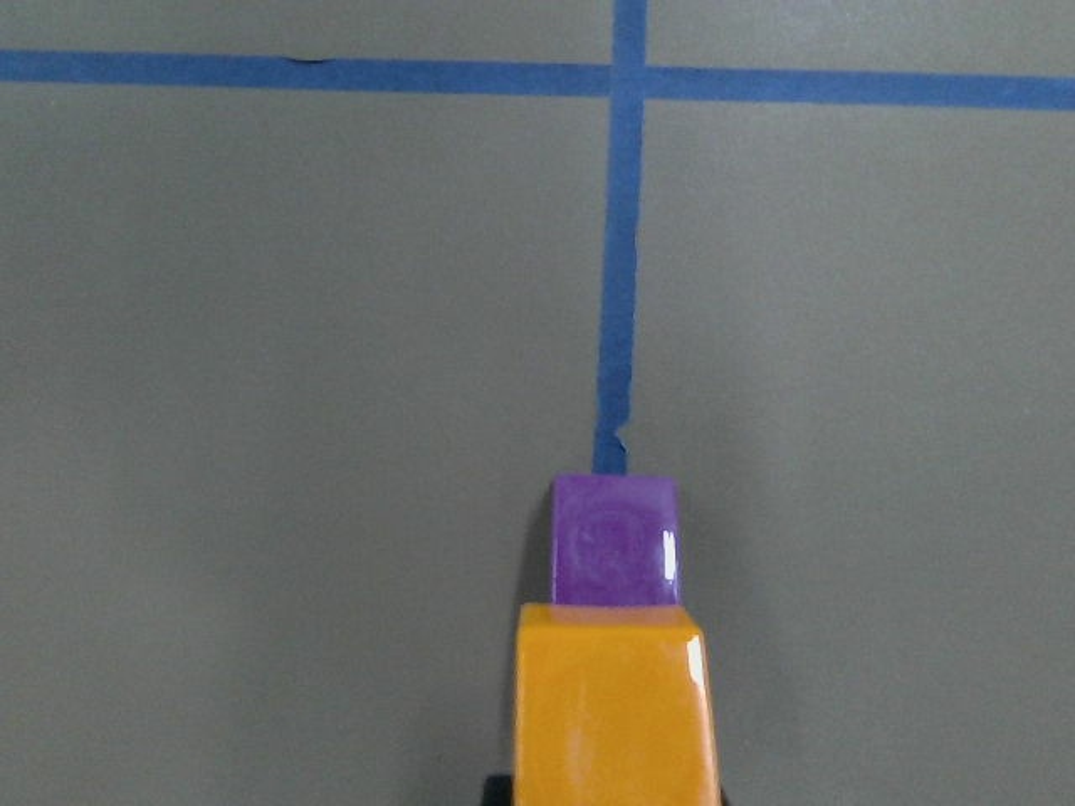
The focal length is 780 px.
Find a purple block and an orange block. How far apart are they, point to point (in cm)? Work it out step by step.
Purple block: at (617, 536), depth ≈ 18.9 cm
Orange block: at (617, 701), depth ≈ 13.9 cm
Gap in the image plane ≈ 2.1 cm
Depth gap = 18.9 - 13.9 = 5.0 cm
Straight-line distance = sqrt(gap in the image plane^2 + depth gap^2) = sqrt(2.1^2 + 5.0^2) = 5.4 cm
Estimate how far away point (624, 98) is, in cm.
23.0
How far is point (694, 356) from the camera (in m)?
0.223
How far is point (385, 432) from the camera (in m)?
0.224
